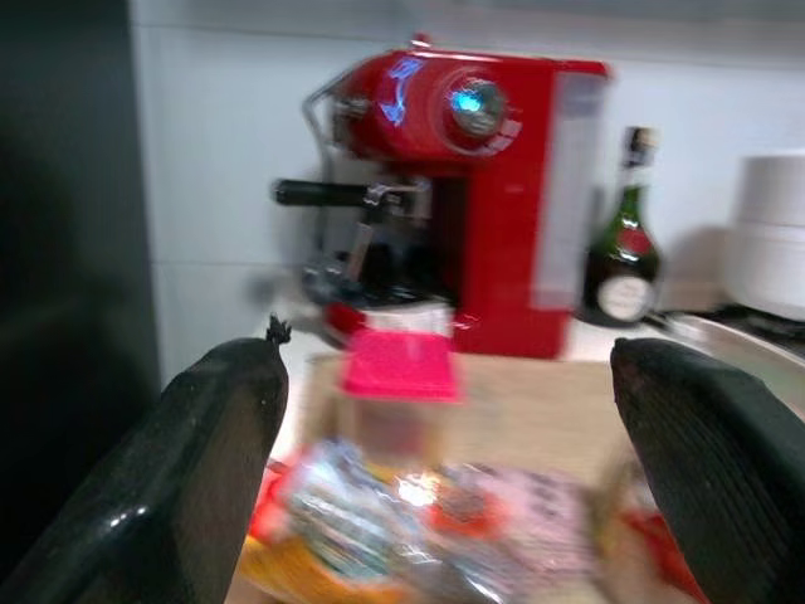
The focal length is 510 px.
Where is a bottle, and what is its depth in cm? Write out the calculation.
Pixel: (619, 296)
Edge pixels: (613, 325), (644, 129)
Apparent size = sqrt((644 - 613)**2 + (325 - 129)**2) = 198 px
Actual size ~ 23.1 cm
Depth = focal length * actual size / apparent size = 510 * 23.1 / 198 = 59.5 cm
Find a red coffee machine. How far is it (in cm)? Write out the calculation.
Pixel: (482, 139)
Edge pixels: (418, 307), (451, 50)
Apparent size = sqrt((451 - 418)**2 + (307 - 50)**2) = 259 px
Actual size ~ 22.8 cm
Depth = focal length * actual size / apparent size = 510 * 22.8 / 259 = 44.9 cm
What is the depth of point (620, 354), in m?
0.10
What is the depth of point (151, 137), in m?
0.60
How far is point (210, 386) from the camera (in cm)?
7.3
